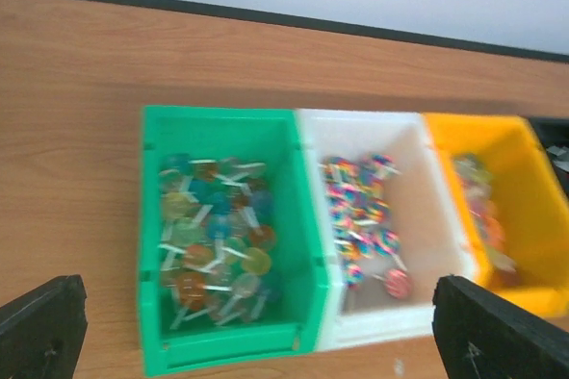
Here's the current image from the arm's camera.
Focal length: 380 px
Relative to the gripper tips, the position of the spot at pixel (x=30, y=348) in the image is lower.
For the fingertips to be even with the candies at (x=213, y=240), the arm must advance 0.182 m.
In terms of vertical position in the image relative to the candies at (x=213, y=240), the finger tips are further down.
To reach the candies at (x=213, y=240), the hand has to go left.
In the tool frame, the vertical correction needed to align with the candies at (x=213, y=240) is 0.115 m down.
